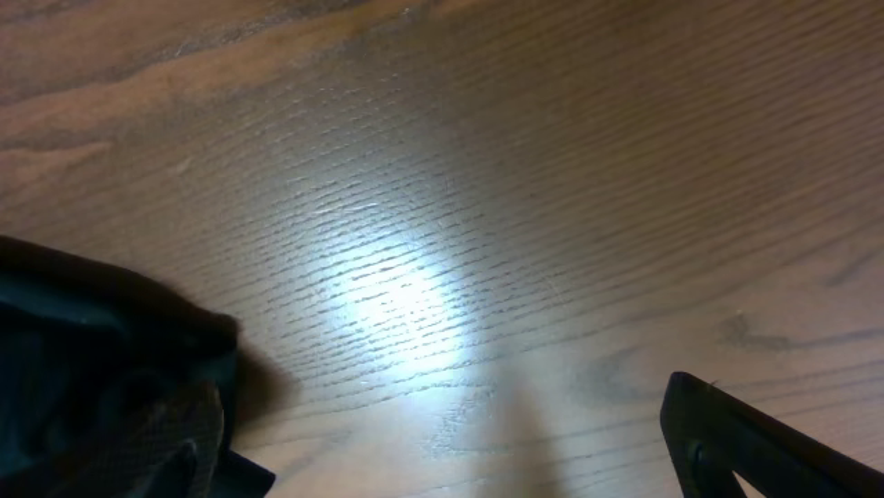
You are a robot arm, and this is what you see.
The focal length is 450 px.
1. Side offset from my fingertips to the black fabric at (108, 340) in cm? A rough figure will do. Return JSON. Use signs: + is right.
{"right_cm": -15}
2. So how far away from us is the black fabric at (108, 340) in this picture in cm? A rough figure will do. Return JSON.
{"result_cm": 21}
